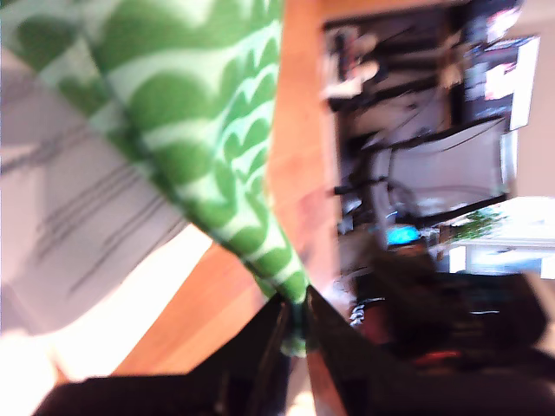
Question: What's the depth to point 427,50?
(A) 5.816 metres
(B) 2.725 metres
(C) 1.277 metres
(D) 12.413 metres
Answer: (B)

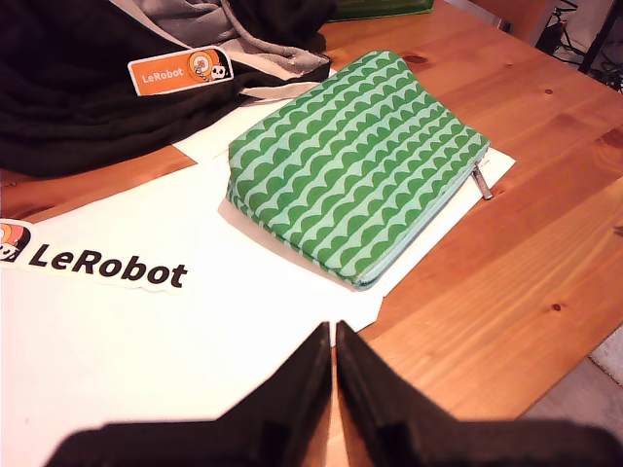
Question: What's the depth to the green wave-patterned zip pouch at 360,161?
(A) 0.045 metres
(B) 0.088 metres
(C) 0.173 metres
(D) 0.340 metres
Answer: (D)

